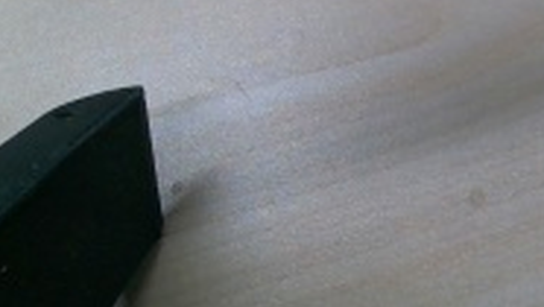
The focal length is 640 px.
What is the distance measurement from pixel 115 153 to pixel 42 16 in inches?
3.69

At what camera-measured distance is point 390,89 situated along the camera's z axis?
5.99 inches

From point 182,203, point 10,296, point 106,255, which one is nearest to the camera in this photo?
point 10,296

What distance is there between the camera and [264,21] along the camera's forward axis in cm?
16.5

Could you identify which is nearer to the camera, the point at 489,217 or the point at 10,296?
the point at 10,296

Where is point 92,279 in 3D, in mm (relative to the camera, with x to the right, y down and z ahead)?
(-23, 17, 96)

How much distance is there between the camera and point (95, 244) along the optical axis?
9.6cm

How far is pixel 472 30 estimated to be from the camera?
15.5cm

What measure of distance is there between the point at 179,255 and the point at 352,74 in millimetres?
57

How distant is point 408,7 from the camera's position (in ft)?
0.525

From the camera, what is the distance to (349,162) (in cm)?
14.7

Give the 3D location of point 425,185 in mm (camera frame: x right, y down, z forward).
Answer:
(35, 7, 142)

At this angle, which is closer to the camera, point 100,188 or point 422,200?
point 100,188

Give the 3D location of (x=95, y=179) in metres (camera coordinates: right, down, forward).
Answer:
(-0.023, 0.003, 0.094)

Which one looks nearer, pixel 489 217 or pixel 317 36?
pixel 489 217

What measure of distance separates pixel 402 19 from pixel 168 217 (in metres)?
0.074

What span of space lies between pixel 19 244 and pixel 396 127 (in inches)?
3.58

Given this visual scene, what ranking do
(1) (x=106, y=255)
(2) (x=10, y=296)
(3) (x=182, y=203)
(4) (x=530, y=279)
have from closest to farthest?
(2) (x=10, y=296) → (1) (x=106, y=255) → (4) (x=530, y=279) → (3) (x=182, y=203)

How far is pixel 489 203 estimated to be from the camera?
13.8 cm

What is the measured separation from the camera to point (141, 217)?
11.4cm

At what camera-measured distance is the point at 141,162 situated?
0.361 ft
